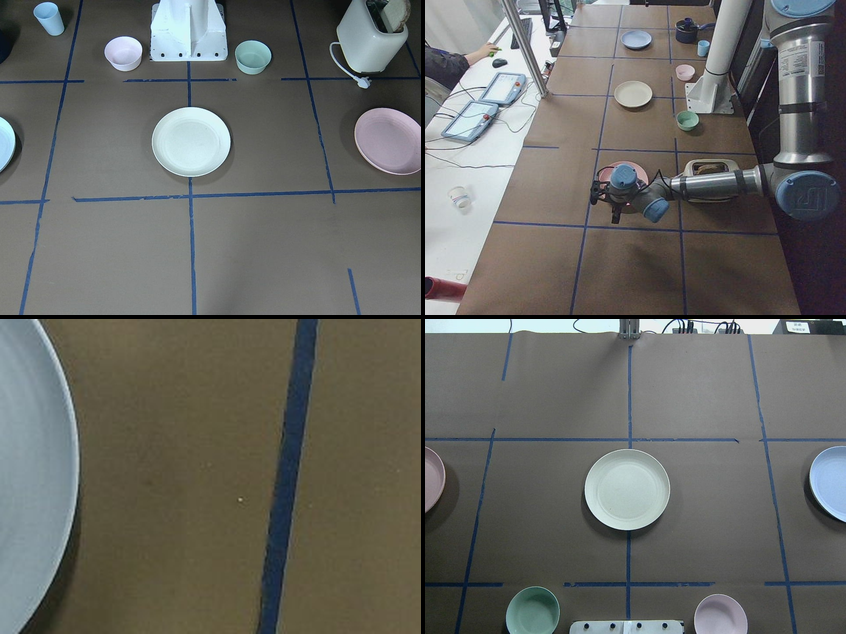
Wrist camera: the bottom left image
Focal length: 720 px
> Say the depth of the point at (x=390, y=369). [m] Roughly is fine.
0.34 meters
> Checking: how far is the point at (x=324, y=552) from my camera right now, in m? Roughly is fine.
0.34 meters
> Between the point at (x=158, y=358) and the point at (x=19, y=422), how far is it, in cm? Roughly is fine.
7 centimeters
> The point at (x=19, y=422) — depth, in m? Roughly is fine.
0.31 meters
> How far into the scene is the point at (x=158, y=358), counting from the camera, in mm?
331 millimeters
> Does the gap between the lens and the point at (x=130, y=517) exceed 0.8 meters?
No
